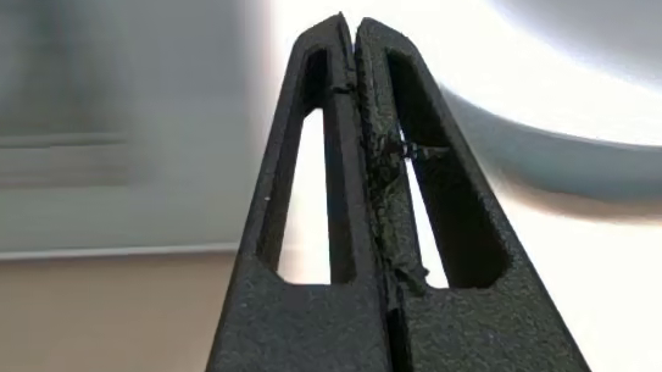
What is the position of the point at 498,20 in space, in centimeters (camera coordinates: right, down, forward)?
(10.2, -10.3, 49.0)

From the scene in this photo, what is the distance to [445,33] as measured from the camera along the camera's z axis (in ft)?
1.590

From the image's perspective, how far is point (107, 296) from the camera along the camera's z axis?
40.1 centimetres

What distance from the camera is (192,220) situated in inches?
15.15

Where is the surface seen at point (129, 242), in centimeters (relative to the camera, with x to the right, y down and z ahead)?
(-10.0, 2.7, 39.5)

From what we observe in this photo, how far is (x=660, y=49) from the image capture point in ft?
1.584

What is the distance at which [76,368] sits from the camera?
384 millimetres

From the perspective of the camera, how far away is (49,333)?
1.285ft

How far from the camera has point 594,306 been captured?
0.404 m

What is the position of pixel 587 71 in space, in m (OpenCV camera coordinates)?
(0.150, -0.069, 0.475)

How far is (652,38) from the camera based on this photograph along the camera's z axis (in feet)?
1.599

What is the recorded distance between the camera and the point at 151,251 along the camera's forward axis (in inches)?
16.12
